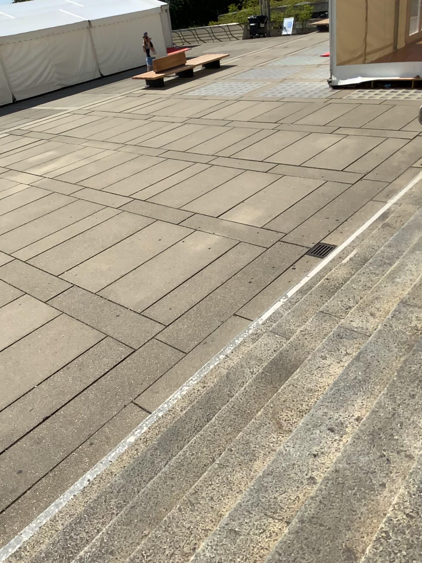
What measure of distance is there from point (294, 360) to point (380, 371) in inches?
29.9

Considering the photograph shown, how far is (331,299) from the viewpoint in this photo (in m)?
3.77

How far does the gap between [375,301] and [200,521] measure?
78.2 inches

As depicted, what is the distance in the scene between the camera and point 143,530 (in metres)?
2.27

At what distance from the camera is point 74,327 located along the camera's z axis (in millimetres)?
4562

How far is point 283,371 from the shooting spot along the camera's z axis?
307cm

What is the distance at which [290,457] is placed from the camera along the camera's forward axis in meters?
2.19

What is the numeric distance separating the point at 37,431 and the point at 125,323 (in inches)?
54.4

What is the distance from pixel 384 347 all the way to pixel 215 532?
1.38 m

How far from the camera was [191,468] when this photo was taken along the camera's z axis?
2.51 metres

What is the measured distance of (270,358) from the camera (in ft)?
11.1

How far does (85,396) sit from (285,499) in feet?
7.26

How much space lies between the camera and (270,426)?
255 centimetres

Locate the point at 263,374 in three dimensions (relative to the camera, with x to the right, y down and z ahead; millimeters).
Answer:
(367, 671, 3178)

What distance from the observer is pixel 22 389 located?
3.89m

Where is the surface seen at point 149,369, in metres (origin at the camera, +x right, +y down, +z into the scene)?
(-0.51, 0.79, 3.91)

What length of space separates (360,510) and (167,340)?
2.67 m

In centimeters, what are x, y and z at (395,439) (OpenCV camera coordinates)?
(79, 70, 200)
